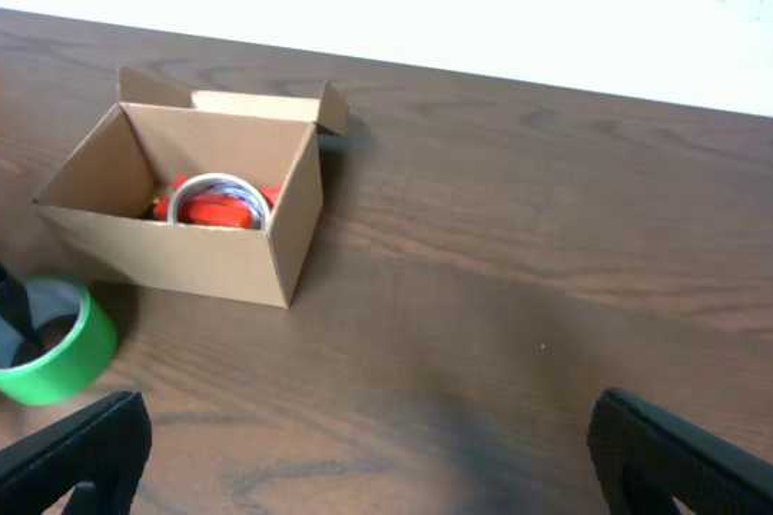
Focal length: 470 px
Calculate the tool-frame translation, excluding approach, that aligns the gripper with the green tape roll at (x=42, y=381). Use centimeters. 23.3 centimeters left, 14.7 centimeters down
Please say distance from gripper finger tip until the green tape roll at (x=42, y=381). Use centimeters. 33.3 centimeters
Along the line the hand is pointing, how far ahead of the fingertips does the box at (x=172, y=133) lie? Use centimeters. 38.3 centimeters
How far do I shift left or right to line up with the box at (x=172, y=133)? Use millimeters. 191 millimeters left
